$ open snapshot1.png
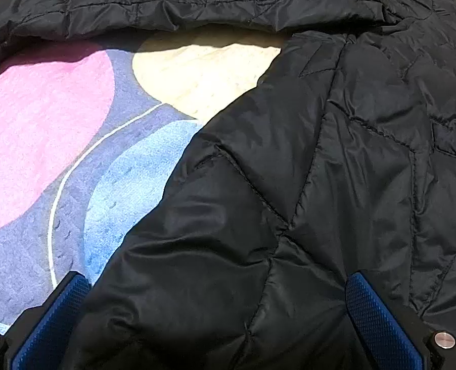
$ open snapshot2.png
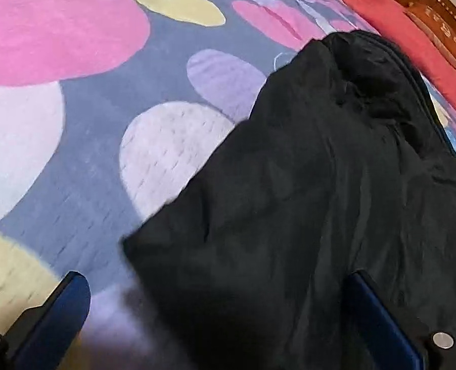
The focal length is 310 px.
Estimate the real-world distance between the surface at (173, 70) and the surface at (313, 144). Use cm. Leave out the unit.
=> 10.5
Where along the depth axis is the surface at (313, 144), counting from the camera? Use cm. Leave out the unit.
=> 14.0
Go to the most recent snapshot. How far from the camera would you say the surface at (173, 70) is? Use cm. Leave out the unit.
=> 19.0
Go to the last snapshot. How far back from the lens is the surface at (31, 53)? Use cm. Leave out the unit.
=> 13.9
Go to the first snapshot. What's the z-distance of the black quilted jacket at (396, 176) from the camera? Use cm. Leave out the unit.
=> 10.5
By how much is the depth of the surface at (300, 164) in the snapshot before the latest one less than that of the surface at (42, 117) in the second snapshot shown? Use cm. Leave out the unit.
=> 2.2
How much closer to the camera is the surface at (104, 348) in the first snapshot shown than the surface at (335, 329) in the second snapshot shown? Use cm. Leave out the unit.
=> 3.4
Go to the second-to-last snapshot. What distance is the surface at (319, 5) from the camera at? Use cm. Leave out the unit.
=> 17.5
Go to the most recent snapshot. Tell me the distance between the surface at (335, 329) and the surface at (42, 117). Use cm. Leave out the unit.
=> 15.3
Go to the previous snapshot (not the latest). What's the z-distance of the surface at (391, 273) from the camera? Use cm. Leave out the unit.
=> 9.1
